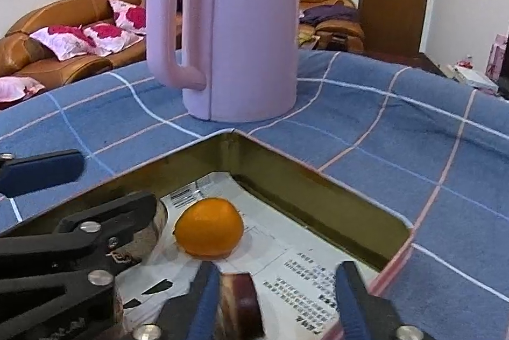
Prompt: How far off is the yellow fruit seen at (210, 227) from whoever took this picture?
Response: 18.1 cm

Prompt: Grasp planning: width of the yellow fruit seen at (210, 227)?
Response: 3.9 cm

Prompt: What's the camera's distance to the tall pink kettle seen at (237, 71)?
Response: 32.0 cm

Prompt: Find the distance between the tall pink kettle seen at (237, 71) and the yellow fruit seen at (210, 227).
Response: 19.5 cm

